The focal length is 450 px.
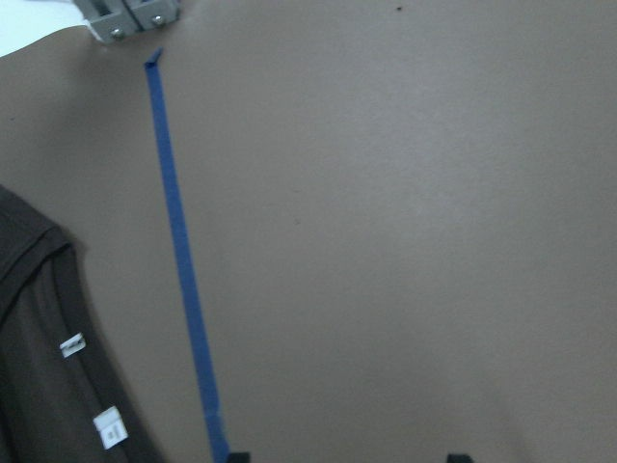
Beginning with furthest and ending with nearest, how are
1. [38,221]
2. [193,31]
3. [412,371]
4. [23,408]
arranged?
1. [193,31]
2. [38,221]
3. [23,408]
4. [412,371]

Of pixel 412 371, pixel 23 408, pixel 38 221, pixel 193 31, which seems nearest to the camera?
pixel 412 371

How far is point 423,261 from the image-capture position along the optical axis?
9.96 inches

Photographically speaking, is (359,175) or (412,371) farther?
(359,175)

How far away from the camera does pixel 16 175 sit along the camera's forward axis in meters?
0.319

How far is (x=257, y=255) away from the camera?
0.269m

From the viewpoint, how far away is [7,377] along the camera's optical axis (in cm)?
26.5

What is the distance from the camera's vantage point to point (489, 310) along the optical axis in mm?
239

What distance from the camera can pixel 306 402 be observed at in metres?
0.236

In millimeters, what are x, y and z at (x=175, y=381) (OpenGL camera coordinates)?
(-75, -85, -250)

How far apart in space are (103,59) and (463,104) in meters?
0.269

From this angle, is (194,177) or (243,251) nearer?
(243,251)

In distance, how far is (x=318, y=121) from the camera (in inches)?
11.65

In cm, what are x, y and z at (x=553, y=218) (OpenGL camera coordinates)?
(13.7, 0.7, -25.1)

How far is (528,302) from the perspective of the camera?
237mm

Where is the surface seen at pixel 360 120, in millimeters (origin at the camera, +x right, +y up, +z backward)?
(33, 72, -292)

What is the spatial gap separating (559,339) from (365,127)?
0.539 feet

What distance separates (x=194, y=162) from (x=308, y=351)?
146mm

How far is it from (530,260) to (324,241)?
115 mm

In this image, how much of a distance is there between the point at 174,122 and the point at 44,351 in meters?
0.168

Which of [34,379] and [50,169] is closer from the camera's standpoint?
[34,379]

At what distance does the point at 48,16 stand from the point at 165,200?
0.211 m

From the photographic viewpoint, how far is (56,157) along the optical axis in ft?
1.044
